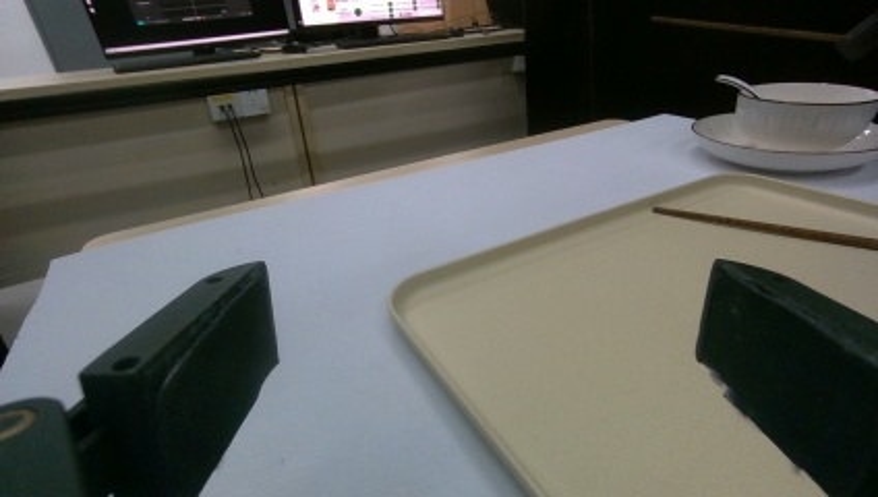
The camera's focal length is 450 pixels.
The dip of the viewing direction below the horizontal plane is 29 degrees.
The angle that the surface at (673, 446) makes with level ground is 1 degree.
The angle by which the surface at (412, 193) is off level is 0 degrees.
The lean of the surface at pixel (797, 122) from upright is 15 degrees.
